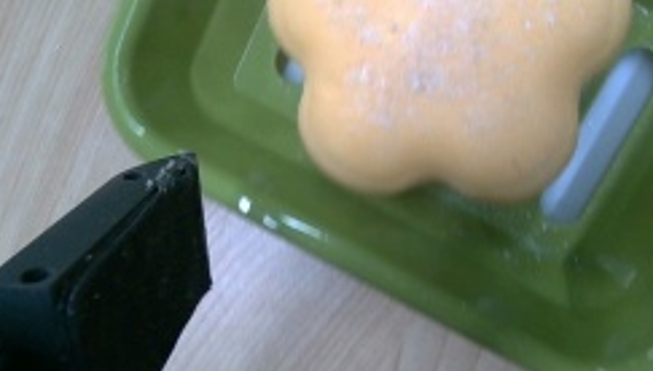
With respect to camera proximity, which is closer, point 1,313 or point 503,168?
point 1,313

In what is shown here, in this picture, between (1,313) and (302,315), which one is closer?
(1,313)

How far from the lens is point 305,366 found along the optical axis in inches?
6.27

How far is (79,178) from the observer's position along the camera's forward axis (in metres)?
0.17

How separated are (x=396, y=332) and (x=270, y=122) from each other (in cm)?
6.3

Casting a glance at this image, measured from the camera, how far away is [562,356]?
10.3 cm

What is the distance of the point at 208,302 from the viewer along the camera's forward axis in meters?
0.16

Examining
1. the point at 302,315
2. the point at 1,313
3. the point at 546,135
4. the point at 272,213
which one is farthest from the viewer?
the point at 302,315

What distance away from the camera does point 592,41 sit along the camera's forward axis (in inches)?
3.41

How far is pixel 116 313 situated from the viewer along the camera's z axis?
7.4 cm

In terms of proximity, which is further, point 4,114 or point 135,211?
point 4,114

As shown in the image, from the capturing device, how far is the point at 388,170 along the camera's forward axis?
99 millimetres

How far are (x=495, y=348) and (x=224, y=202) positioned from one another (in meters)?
0.06

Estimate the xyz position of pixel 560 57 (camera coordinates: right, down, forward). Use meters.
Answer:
(0.037, -0.020, 0.087)

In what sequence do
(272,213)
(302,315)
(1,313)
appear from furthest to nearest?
1. (302,315)
2. (272,213)
3. (1,313)

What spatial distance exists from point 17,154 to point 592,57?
15.2 centimetres

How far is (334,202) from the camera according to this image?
120 millimetres

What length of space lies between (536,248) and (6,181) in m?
0.14

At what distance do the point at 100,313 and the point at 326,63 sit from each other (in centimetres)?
5.1

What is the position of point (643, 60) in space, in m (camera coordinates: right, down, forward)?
(0.066, -0.026, 0.114)

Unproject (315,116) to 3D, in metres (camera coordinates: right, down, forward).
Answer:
(-0.002, -0.012, 0.101)

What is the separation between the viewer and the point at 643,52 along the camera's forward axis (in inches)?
4.46
